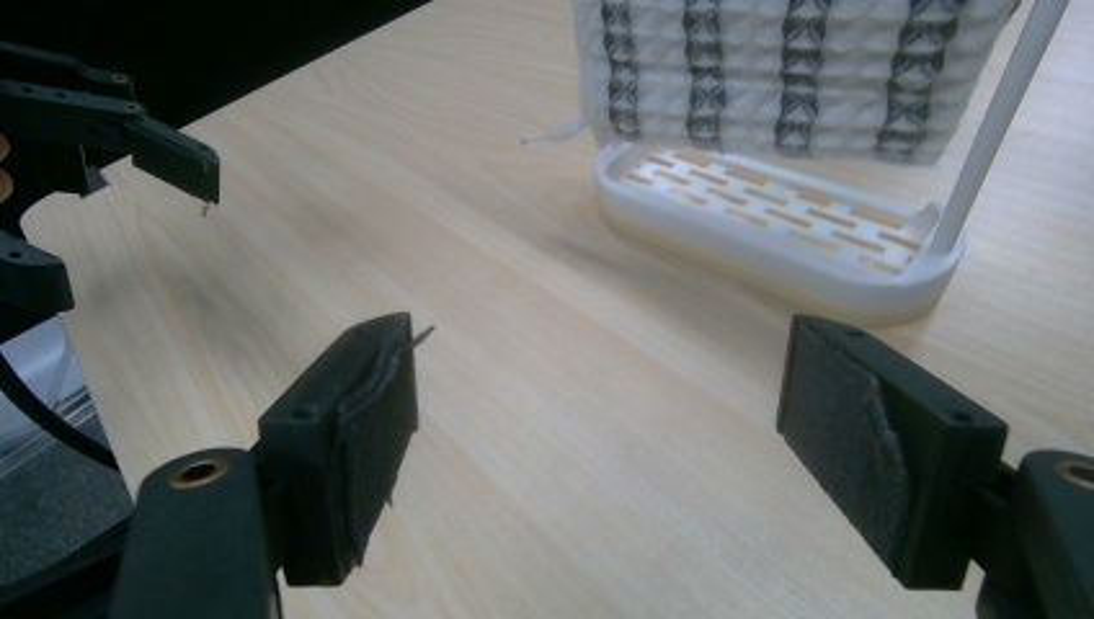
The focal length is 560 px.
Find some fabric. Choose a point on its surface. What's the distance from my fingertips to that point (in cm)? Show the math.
Where the fingertips would meet: pixel (590, 342), depth ≈ 11.2 cm
Fabric: pixel (803, 78), depth ≈ 19.0 cm
Forward = object depth - fingertip depth = 19.0 - 11.2 = 7.8 cm
Right of the fingertips ≈ 7.9 cm
Down from the fingertips ≈ -8.5 cm
Distance = √(forward² + right² + down²) = √(7.8² + 7.9² + (-8.5)²) = 14.0 cm
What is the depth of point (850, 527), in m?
0.177
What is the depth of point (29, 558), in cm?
92.6
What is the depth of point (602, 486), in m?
0.201
